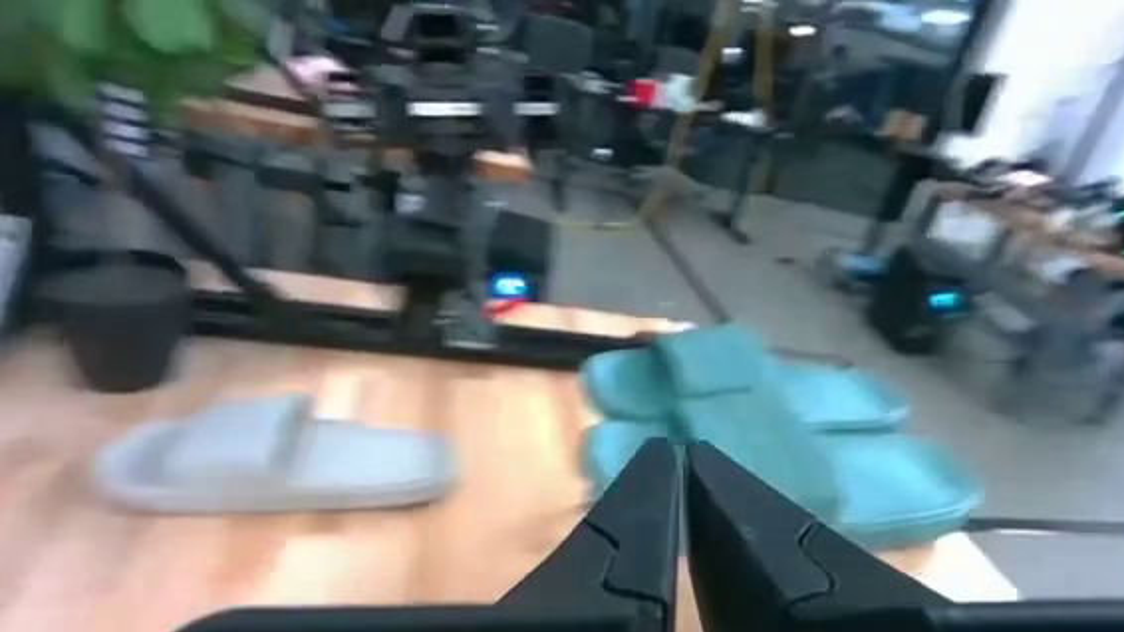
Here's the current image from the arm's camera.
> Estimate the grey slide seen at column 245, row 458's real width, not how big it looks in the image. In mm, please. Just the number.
91
